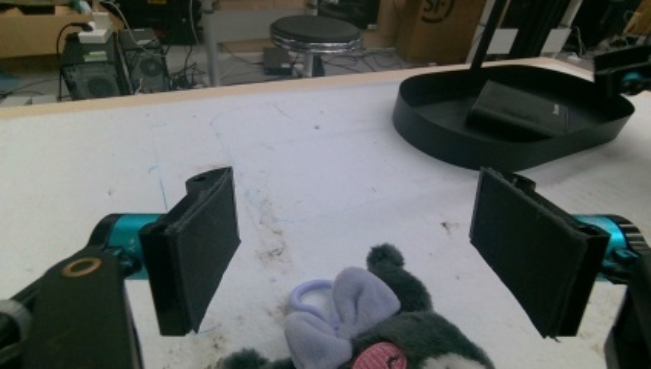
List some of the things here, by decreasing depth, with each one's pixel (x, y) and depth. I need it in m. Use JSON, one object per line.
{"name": "cardboard box", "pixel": [430, 31], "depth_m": 2.518}
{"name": "black box", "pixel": [277, 60], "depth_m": 2.176}
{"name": "cardboard box", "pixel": [22, 34], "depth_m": 1.657}
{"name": "white power adapter", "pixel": [102, 25], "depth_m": 1.408}
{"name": "black box", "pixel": [143, 56], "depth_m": 1.376}
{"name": "black box", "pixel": [88, 69], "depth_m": 1.151}
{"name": "black round stool", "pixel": [313, 37], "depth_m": 1.034}
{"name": "black oval tray", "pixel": [430, 111], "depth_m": 0.377}
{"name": "black box", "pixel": [501, 109], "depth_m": 0.356}
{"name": "dark green plush toy", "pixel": [387, 319], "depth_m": 0.121}

